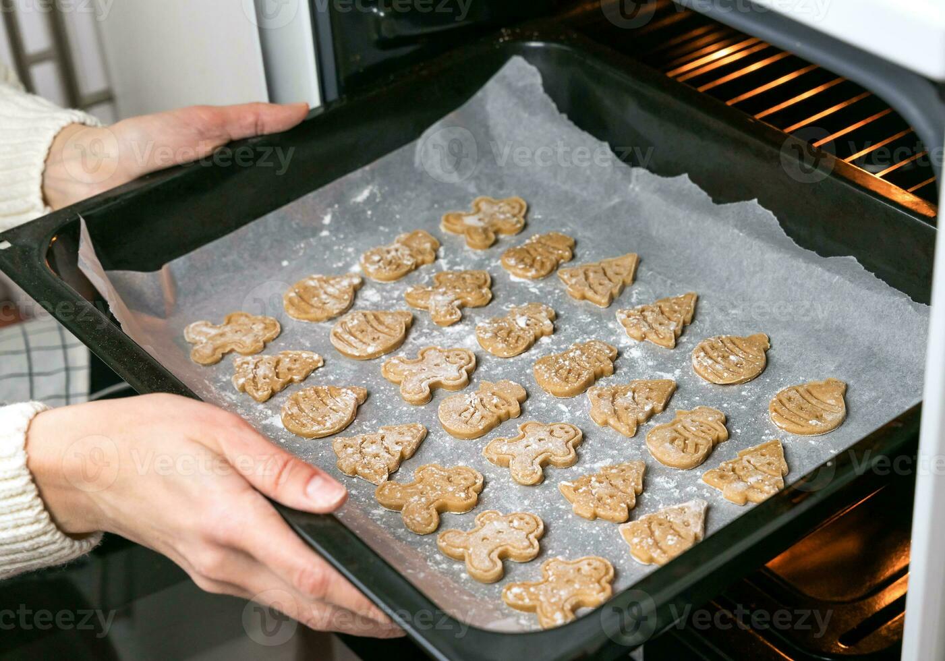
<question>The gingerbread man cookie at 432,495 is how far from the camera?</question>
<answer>855mm.</answer>
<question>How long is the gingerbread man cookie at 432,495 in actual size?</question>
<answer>56mm.</answer>
